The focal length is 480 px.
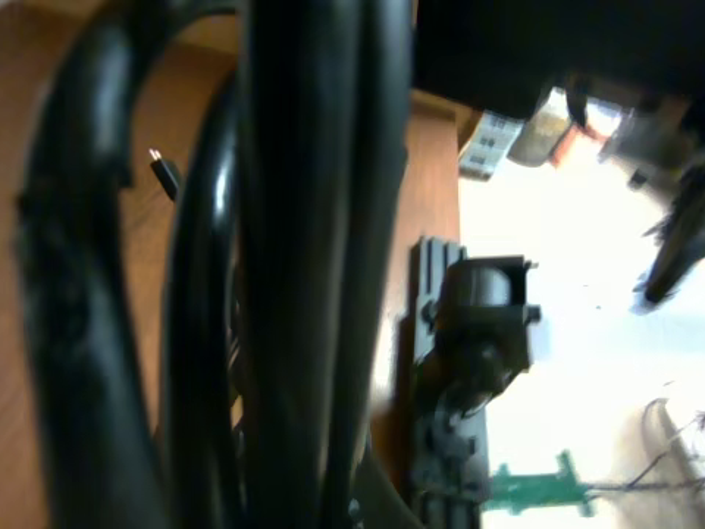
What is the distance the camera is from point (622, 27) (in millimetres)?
150

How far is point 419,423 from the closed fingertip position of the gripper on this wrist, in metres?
0.35

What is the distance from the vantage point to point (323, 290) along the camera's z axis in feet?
0.23

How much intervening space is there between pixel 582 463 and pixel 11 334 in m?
1.58

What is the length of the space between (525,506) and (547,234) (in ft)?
4.03

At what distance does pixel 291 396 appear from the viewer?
0.235 ft

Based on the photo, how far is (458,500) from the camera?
392 mm

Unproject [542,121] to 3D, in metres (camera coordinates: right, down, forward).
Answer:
(0.882, -0.670, 2.318)

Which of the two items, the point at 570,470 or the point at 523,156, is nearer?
the point at 570,470

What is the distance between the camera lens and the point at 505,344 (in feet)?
1.14

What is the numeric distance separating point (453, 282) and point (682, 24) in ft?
0.80

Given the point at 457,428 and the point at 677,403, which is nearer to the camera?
the point at 457,428

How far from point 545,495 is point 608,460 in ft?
0.90

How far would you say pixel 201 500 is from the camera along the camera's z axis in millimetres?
72

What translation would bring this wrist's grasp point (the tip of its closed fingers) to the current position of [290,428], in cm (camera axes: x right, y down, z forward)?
(0.1, -0.9, -2.2)

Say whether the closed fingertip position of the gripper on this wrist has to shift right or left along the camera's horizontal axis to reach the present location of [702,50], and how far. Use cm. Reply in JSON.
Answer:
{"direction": "right", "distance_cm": 10.9}

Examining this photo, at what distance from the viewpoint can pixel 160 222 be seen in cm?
53.6

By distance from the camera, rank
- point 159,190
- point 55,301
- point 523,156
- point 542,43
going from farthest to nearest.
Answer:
1. point 523,156
2. point 159,190
3. point 542,43
4. point 55,301

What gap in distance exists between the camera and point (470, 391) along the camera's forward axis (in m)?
0.39

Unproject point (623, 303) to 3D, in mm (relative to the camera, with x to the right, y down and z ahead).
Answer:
(175, 25, 326)

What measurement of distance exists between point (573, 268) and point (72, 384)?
0.35 m

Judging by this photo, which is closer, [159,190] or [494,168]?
[159,190]

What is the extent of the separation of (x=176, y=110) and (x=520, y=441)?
1364 millimetres

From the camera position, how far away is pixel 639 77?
0.15m

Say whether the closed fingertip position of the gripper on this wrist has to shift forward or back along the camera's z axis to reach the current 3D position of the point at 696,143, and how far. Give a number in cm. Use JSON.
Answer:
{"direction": "forward", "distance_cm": 5.7}

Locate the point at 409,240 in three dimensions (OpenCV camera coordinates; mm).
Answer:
(70, -31, 618)

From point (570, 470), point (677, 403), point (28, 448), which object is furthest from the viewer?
point (677, 403)
